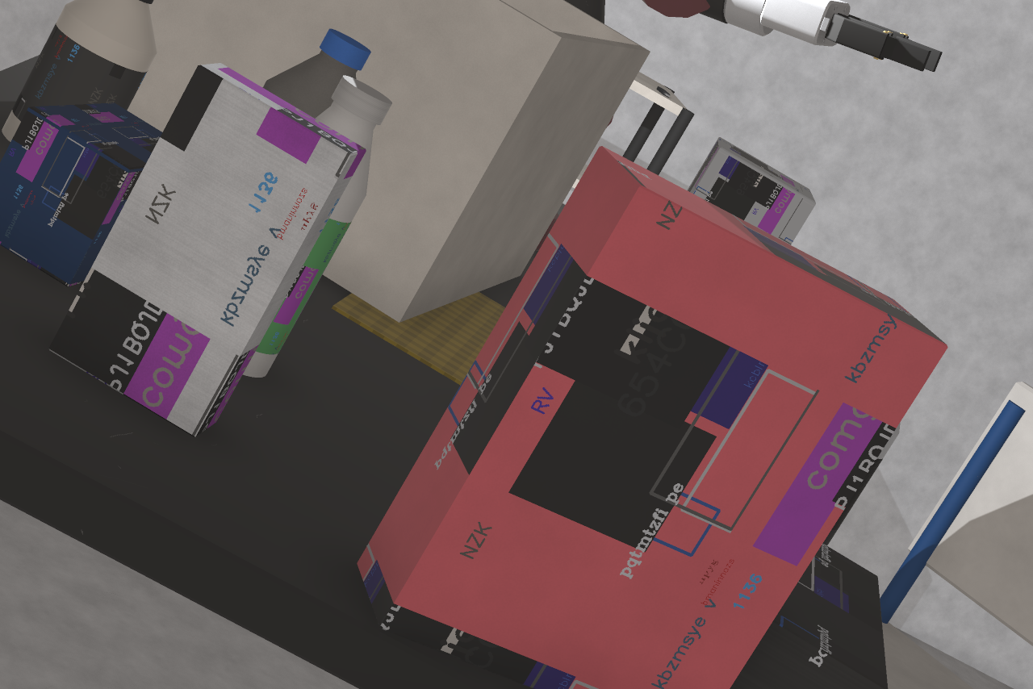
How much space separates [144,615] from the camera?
8.994 ft

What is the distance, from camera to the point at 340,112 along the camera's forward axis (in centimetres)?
106.8

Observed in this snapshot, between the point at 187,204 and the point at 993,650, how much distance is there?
4.17 meters

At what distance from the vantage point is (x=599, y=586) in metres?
0.89

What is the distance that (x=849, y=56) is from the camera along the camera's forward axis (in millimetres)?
4405

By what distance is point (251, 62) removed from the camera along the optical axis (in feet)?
4.48

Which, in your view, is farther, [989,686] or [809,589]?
[989,686]

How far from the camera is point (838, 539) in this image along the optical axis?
4.72 m

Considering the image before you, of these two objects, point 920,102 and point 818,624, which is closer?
point 818,624

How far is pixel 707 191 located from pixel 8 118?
0.45 metres

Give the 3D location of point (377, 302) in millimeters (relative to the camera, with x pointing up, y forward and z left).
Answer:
(28, 1367, 94)

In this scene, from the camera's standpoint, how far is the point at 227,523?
891 millimetres

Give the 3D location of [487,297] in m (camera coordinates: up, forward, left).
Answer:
(0.037, 1.585, 0.022)

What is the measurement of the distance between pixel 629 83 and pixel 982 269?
9.962 feet

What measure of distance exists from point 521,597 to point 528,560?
1.8 centimetres

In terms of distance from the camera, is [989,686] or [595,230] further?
[989,686]

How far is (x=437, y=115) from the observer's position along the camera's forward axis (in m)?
1.34
